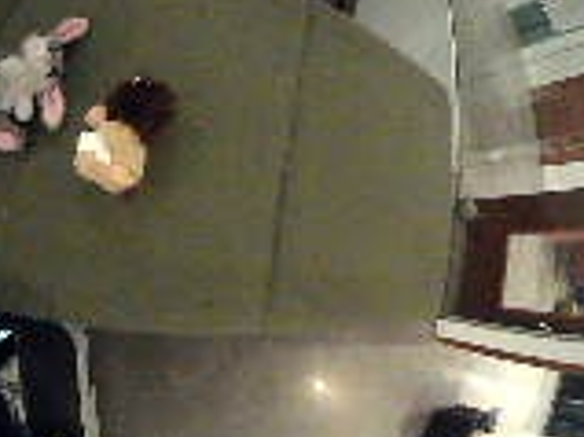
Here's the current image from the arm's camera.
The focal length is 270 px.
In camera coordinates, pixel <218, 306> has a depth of 411 mm.
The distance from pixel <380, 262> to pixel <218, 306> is 354 mm.
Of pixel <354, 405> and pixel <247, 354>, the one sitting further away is pixel <354, 405>.
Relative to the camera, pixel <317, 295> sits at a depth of 499 mm.
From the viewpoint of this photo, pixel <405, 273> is 622 mm away.
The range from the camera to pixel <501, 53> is 1744 mm.
